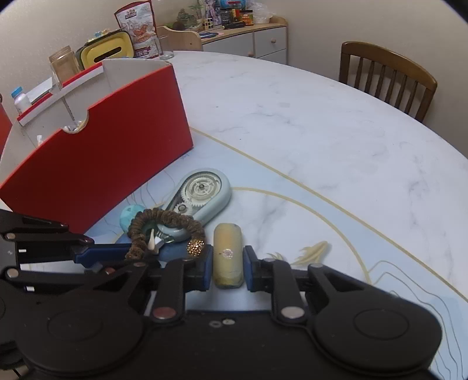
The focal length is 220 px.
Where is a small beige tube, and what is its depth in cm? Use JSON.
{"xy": [228, 272], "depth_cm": 13.4}
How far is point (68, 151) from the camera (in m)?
0.147
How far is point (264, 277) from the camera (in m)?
0.096
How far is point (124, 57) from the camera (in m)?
0.548
